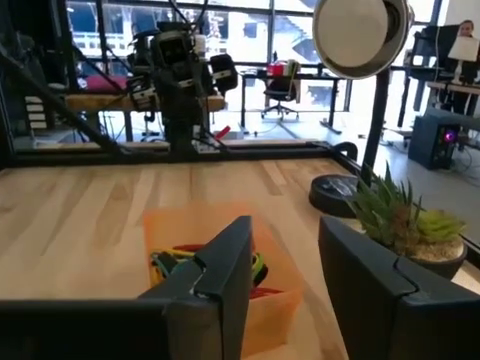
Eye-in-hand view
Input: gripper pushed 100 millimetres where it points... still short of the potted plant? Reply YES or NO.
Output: YES.
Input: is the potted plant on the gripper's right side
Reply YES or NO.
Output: YES.
